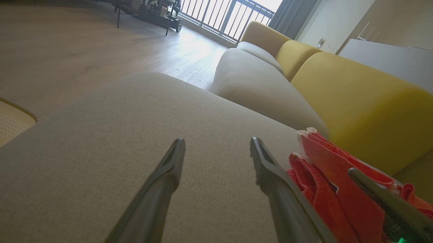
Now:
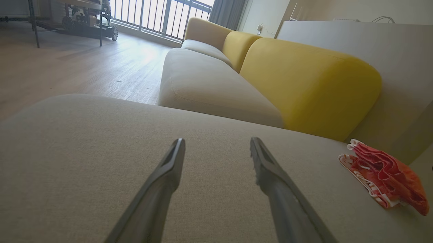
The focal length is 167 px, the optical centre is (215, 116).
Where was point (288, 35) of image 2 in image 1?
[351, 54]
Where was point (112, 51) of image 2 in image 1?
[174, 42]
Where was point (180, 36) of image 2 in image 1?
[236, 37]
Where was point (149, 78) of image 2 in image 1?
[202, 72]
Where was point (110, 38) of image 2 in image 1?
[174, 29]
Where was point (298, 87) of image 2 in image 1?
[354, 109]
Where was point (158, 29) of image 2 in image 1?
[217, 27]
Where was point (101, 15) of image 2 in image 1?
[172, 7]
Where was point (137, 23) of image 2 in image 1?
[200, 19]
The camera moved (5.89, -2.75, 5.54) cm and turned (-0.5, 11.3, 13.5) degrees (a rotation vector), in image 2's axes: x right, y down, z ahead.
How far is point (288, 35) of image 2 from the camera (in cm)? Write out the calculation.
Match in image 1: (351, 54)
Lens distortion: too large to triangulate
Depth ≈ 148.6 cm
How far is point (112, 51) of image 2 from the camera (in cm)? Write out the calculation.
Match in image 1: (174, 42)
Lens distortion: small
Corrected for the turn = (174, 42) rotated by (0.5, -11.3, -13.5) degrees = (118, 51)
Shift in x = 118 − 112 = 6 px, too small to triangulate
Depth ≈ 176.5 cm
